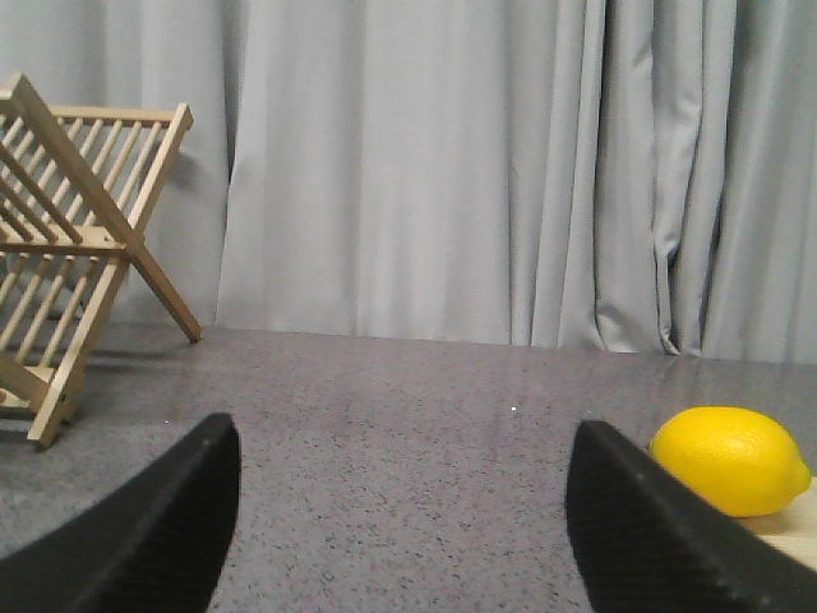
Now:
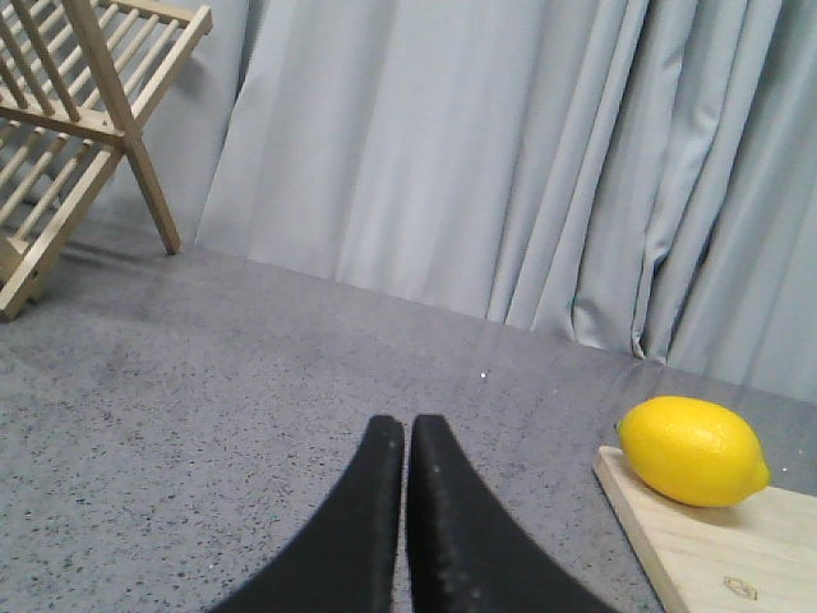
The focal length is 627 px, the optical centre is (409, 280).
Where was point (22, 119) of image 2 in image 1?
[30, 250]
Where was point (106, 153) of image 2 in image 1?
[112, 266]
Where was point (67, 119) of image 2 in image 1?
[70, 242]
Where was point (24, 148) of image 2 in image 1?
[37, 276]
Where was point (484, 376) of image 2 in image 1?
[515, 409]
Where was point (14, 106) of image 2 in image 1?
[20, 241]
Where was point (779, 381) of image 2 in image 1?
out of view
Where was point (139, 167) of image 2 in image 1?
[147, 272]
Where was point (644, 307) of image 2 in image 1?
[666, 302]
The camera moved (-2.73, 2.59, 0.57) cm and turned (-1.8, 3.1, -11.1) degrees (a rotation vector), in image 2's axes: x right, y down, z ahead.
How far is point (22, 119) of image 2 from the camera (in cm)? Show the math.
Match in image 1: (30, 250)
Lens distortion: small
Corrected for the turn = (30, 250) rotated by (1.8, -3.1, 11.1) degrees = (-4, 150)
Disparity in y = 150 − 119 = 31 px
Pixels from centre = 150 − 280 = -130 px
Depth = (focal length × move down − pixels from centre × move ahead) / disparity = (627 × 2.59 − (-130) × 0.57) / 31 = (1623.93 − (-74.1)) / 31 = 1698.03 / 31 = 54.8 cm
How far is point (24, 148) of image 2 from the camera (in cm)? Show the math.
Match in image 1: (37, 276)
Lens distortion: small
Corrected for the turn = (37, 276) rotated by (1.8, -3.1, 11.1) degrees = (-1, 178)
Disparity in y = 178 − 148 = 30 px
Pixels from centre = 178 − 280 = -102 px
Depth = (focal length × move down − pixels from centre × move ahead) / disparity = (627 × 2.59 − (-102) × 0.57) / 30 = (1623.93 − (-58.14)) / 30 = 1682.07 / 30 = 56.1 cm
